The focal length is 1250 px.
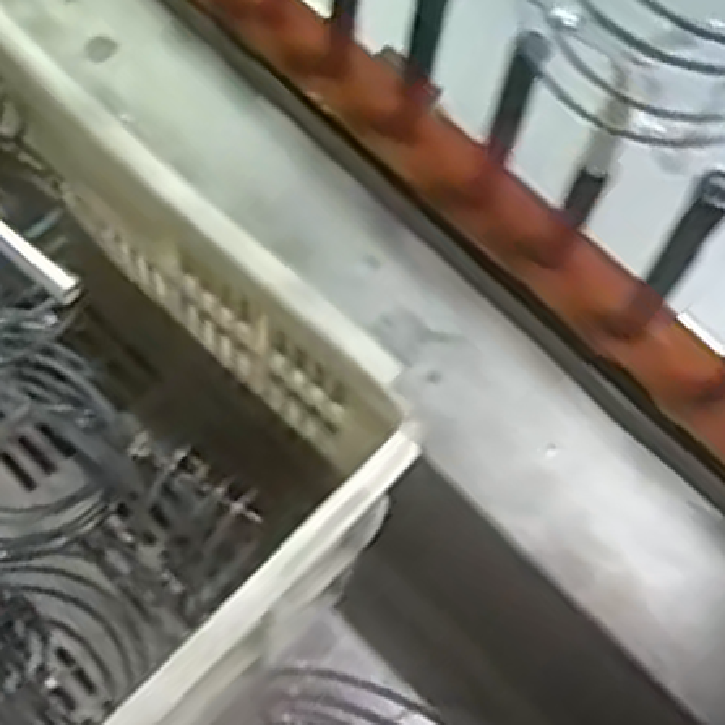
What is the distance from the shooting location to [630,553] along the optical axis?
0.621 metres

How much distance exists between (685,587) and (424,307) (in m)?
0.189

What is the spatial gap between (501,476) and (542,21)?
0.234 metres

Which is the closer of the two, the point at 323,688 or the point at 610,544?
the point at 610,544

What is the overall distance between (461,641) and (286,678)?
4.34 inches

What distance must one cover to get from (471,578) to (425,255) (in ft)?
0.682

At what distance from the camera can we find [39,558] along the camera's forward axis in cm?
69.9

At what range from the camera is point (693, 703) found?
601 mm

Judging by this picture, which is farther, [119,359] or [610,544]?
[119,359]

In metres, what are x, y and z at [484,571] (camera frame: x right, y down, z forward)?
(0.072, 0.123, 0.755)

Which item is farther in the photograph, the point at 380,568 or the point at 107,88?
the point at 380,568

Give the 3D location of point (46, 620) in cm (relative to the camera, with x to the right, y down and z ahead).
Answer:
(-18.2, 14.7, 72.8)

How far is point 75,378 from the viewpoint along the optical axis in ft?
2.446

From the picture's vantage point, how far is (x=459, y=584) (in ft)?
2.494

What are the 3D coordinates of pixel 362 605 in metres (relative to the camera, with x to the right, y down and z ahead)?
(0.000, 0.148, 0.782)

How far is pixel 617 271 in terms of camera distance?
630 millimetres

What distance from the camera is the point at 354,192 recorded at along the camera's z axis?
67.7cm

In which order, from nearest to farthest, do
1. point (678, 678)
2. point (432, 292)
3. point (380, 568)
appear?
1. point (678, 678)
2. point (432, 292)
3. point (380, 568)

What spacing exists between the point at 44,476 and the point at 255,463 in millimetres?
142

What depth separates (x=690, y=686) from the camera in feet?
1.978

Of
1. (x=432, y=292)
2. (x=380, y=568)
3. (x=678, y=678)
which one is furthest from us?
(x=380, y=568)

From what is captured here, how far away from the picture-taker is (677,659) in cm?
60.5

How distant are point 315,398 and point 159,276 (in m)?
0.121
